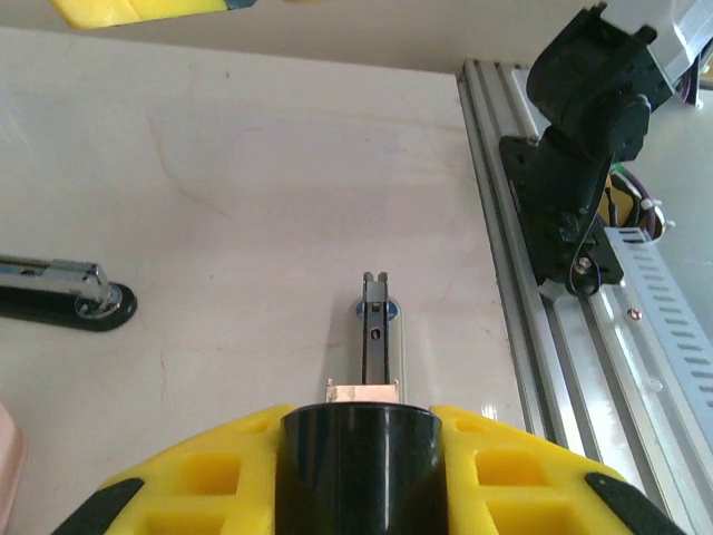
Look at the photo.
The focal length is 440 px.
**Question:** the depth at point (476, 46)?
a: 10.2 centimetres
b: 18.4 centimetres
c: 33.5 centimetres
d: 60.7 centimetres
**Answer:** d

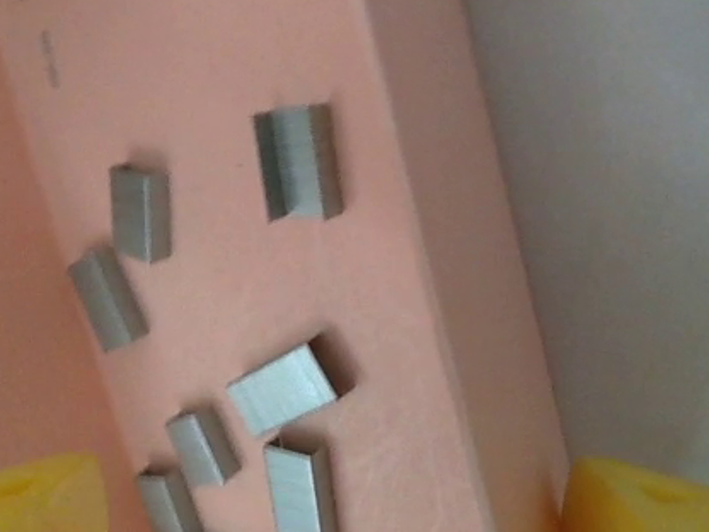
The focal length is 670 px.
**Question:** the depth at point (639, 5)?
a: 66.4 centimetres
b: 8.7 centimetres
c: 33.7 centimetres
d: 17.1 centimetres
**Answer:** b

